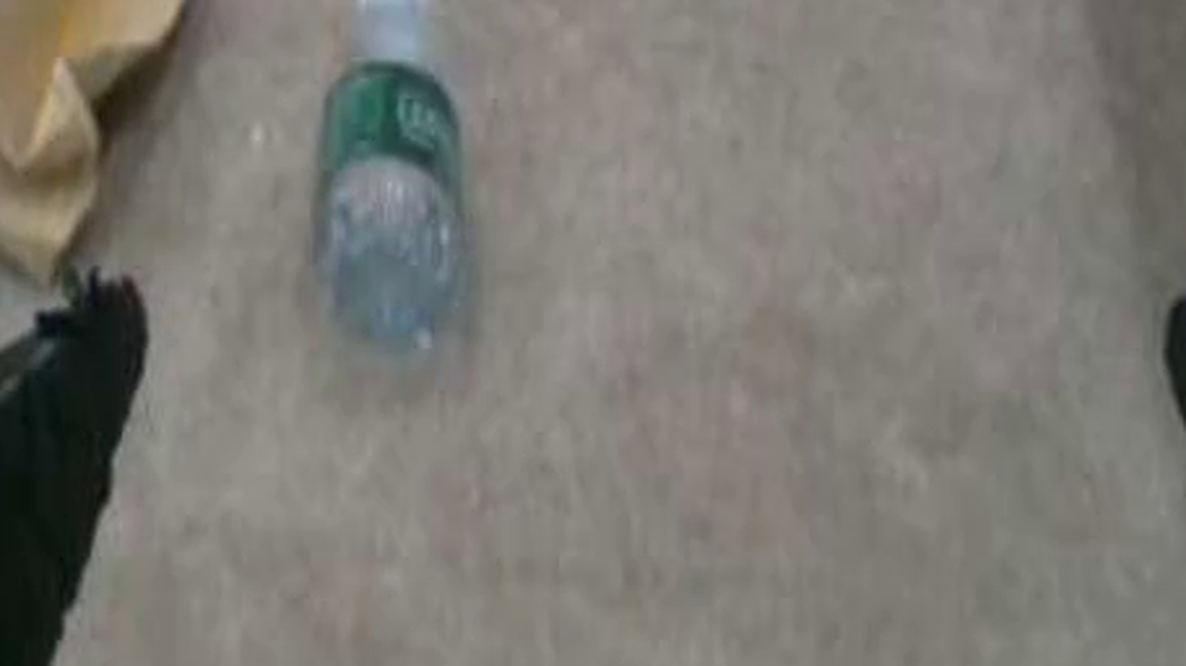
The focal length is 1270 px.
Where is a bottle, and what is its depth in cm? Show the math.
Position in the image: (391, 149)
Edge pixels: (321, 156), (459, 156)
Apparent size = 459 - 321 = 138 px
True size ≈ 5.1 cm
Depth = focal length · true size / apparent size = 1270 · 5.1 / 138 = 46.9 cm
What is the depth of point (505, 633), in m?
0.417
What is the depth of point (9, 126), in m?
0.489
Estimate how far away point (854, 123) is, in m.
0.567
